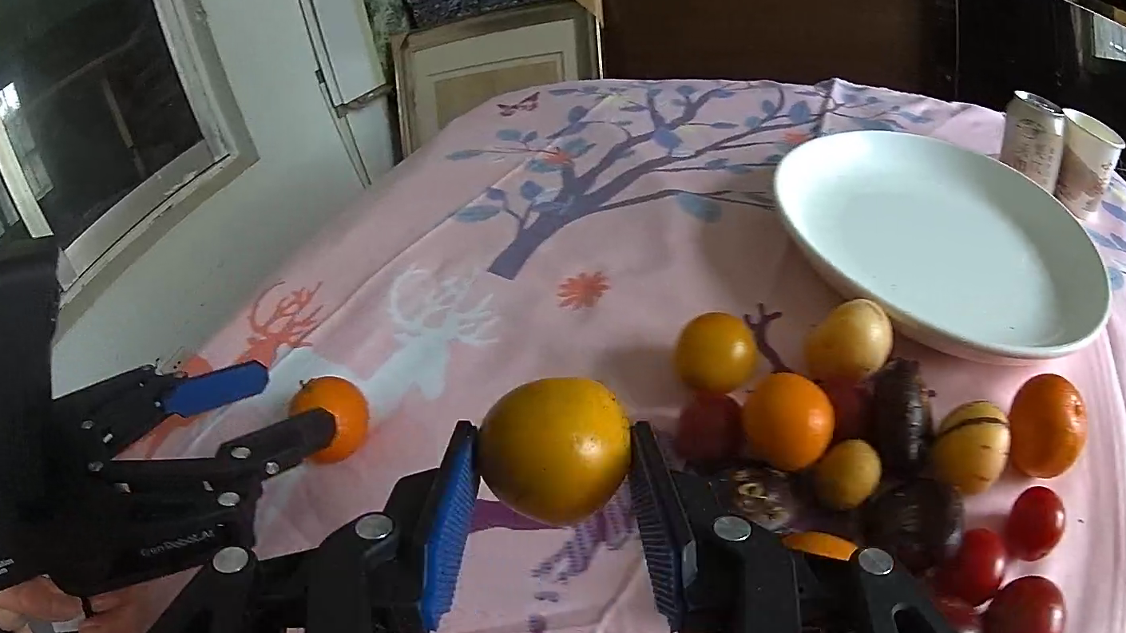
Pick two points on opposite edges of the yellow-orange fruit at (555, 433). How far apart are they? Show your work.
True size ≈ 3.6 cm
Opposite edges: (555, 378), (555, 527)
Size in the image = 527 − 378 = 149 px
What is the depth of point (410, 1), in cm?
130.3
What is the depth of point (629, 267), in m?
0.302
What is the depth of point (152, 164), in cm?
88.2
